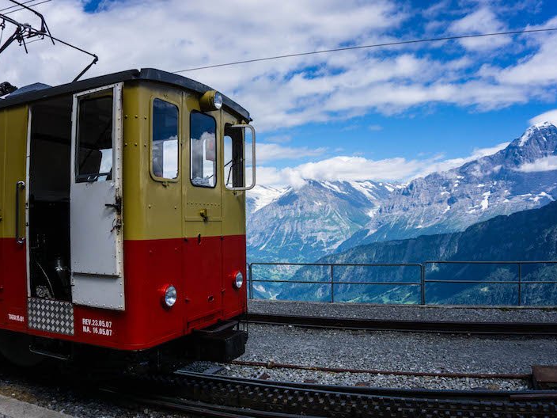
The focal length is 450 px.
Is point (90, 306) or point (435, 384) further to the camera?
point (435, 384)

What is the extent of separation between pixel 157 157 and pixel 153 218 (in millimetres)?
641

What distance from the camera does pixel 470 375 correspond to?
20.1 ft

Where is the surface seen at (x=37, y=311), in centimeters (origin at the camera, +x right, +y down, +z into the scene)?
(-271, 115, 499)

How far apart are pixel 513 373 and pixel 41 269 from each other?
6452 mm

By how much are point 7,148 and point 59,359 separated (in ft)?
8.36

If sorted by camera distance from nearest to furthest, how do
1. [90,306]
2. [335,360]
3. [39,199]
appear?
1. [90,306]
2. [39,199]
3. [335,360]

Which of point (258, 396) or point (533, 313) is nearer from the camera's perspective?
point (258, 396)

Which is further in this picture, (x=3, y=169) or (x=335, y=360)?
(x=335, y=360)

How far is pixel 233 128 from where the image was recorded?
5887mm

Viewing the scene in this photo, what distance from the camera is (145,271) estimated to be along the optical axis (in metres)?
4.34

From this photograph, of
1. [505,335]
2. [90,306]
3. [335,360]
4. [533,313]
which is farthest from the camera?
[533,313]

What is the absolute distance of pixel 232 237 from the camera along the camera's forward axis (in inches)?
227

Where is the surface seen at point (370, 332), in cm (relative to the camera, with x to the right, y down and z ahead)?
(179, 239, 867)

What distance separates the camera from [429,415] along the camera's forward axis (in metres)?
4.55

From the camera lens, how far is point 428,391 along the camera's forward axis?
5.24 metres

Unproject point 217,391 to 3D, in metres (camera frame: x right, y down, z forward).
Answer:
(-0.70, 2.09, 5.11)

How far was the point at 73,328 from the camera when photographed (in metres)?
4.70

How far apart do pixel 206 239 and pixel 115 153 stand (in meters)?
1.43

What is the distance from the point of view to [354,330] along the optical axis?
8.77m

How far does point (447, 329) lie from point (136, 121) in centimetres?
703

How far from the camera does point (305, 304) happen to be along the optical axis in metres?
11.4

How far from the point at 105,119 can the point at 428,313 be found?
338 inches
